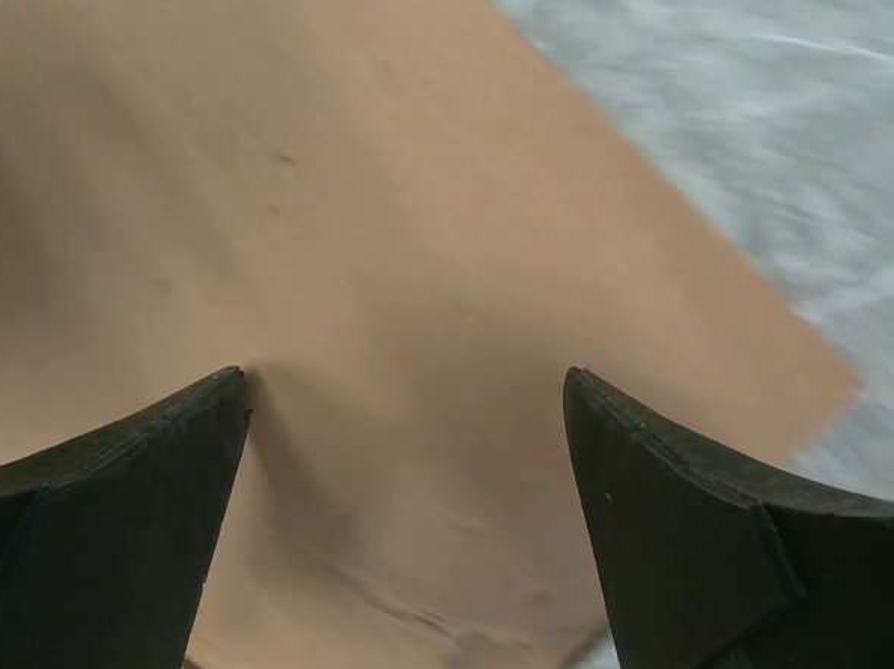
What is the distance that the fingertips are from the express box at (383,178), in m? Tell me briefly.
0.073 m, roughly.
